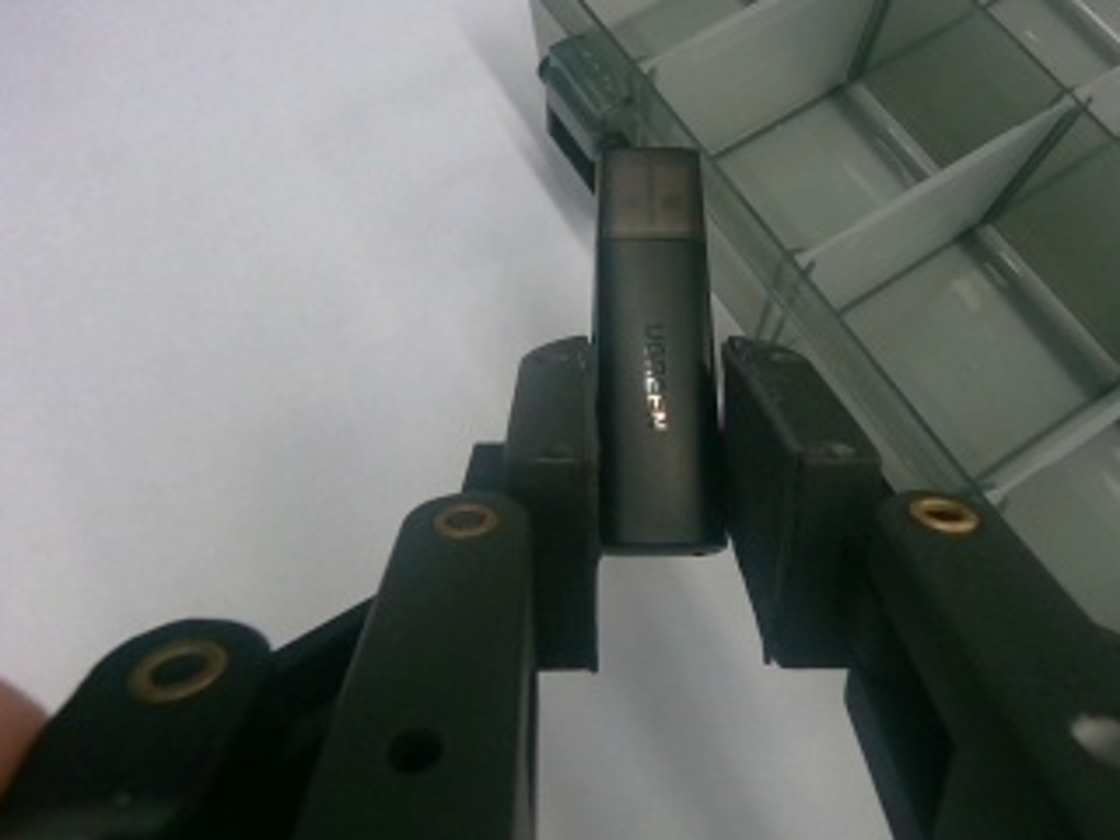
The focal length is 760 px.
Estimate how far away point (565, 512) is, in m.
0.077
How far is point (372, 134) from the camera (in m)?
0.188
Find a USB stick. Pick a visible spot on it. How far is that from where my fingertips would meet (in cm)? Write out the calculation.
Where the fingertips would meet: at (664, 463), depth ~ 11.2 cm
USB stick: at (659, 372), depth ~ 10.0 cm
Forward = object depth - fingertip depth = 10.0 - 11.2 = -1.2 cm
Right of the fingertips ~ -0.2 cm
Down from the fingertips ~ -1.3 cm
Straight-line distance = sqrt(forward**2 + right**2 + down**2) = sqrt((-1.2)**2 + (-0.2)**2 + (-1.3)**2) = 1.8 cm
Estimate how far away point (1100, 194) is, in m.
0.143
